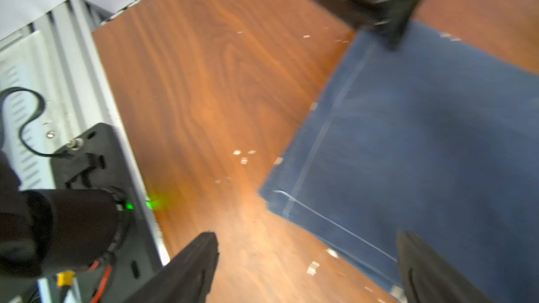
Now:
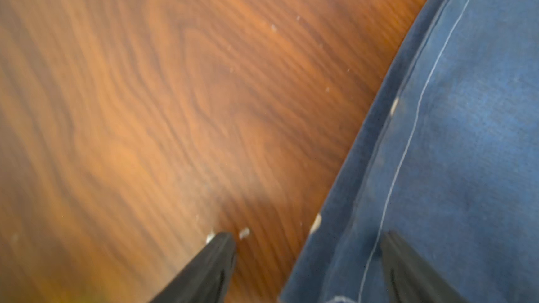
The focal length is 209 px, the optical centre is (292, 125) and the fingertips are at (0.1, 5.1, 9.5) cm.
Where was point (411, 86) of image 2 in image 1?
[325, 98]
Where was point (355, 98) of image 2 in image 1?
[311, 95]
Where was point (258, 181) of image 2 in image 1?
[261, 129]
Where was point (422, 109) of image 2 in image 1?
[333, 109]
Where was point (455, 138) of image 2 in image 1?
[349, 123]
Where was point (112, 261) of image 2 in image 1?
[197, 155]
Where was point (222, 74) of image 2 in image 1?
[252, 82]
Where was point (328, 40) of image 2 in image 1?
[303, 68]
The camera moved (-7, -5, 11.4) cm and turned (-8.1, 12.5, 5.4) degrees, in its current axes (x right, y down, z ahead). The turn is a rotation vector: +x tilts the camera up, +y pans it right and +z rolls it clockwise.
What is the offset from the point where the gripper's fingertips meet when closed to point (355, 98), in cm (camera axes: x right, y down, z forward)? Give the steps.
In image 1: (311, 95)
Lens distortion: small
Without the rotation = (311, 95) rotated by (8.1, -12.5, -5.4) degrees = (261, 64)
Parallax in x = 261 − 355 = -94 px
Pixels from centre = 261 − 292 = -31 px
Depth = (focal length × move right − pixels from centre × move ahead) / parallax = (209 × (-7) − (-31) × 11.4) / (-94) = (-1463 − (-353.4)) / (-94) = -1109.6 / (-94) = 11.8 cm
Right of the camera = (x − centre x) × depth / focal length = (355 − 292) × 11.8 / 209 = 3.6 cm
Down from the camera = (y − centre y) × depth / focal length = (98 − 125) × 11.8 / 209 = -1.5 cm
Offset = (right, down, depth) − fingertips = (3.6, -1.5, 11.8) − (0.1, 5.1, 9.5) = (3.5, -6.6, 2.3) cm
Between the fingers? no
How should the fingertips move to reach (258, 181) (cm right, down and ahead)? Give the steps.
In image 1: (261, 129)
Lens distortion: small
Without the rotation = (261, 129) rotated by (8.1, -12.5, -5.4) degrees = (211, 104)
Parallax in y = 104 − 181 = -77 px
Pixels from centre = 104 − 125 = -21 px
Depth = (focal length × move down − pixels from centre × move ahead) / parallax = (209 × (-5) − (-21) × 11.4) / (-77) = (-1045 − (-239.4)) / (-77) = -805.6 / (-77) = 10.5 cm
Right of the camera ≈ -1.6 cm
Down from the camera ≈ 2.6 cm
Offset = (right, down, depth) − fingertips = (-1.6, 2.6, 10.5) − (0.1, 5.1, 9.5) = (-1.7, -2.5, 1.0) cm
Between the fingers? no
